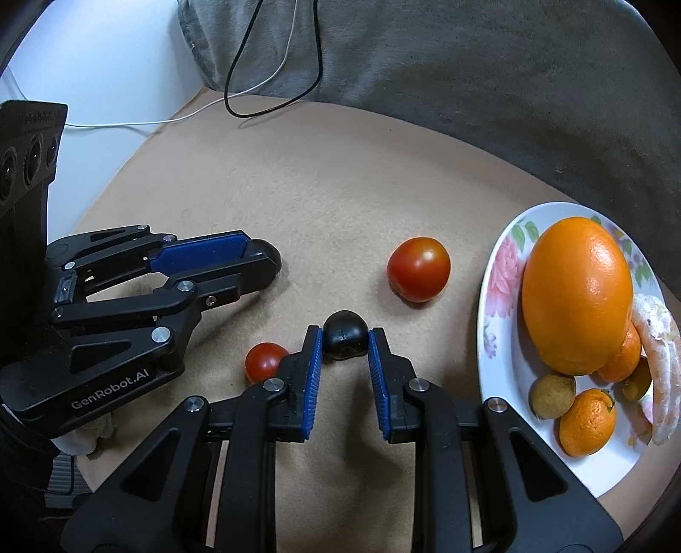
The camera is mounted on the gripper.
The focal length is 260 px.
Would 'it's to the right of the smaller red cherry tomato seen at (265, 362)' be a correct hint for locating the smooth red tomato seen at (418, 275) in this photo? yes
If the smooth red tomato seen at (418, 275) slid steadily leftward across the picture while the smaller red cherry tomato seen at (265, 362) stayed put, would their side-to-side gap shrink at first? yes
Of the right or left border of the picture, which does the white floral-print plate seen at (502, 272) sit nearer to? right
If this photo were turned upside down, which would then appear lower in it: the smooth red tomato seen at (418, 275) or the smaller red cherry tomato seen at (265, 362)? the smooth red tomato
